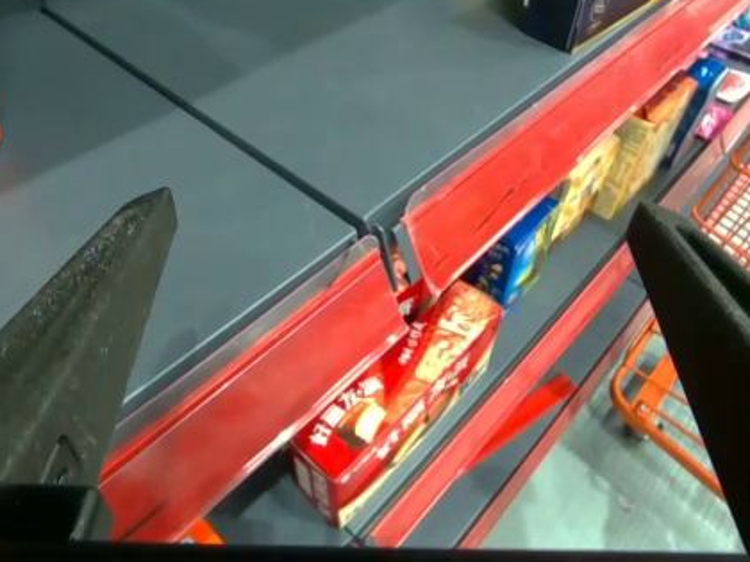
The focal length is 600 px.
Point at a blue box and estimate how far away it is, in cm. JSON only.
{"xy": [504, 273], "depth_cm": 66.4}
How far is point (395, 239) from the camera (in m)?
0.240
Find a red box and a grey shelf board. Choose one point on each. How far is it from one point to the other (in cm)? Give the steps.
Red box: pixel (361, 438), depth ≈ 50.5 cm
Grey shelf board: pixel (358, 70), depth ≈ 31.8 cm
Gap across the image ≈ 25.5 cm
Depth gap = 50.5 - 31.8 = 18.7 cm
Total distance = √(gap across the image² + depth gap²) = √(25.5² + 18.7²) = 31.6 cm
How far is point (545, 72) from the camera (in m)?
0.320
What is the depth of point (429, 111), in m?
0.292
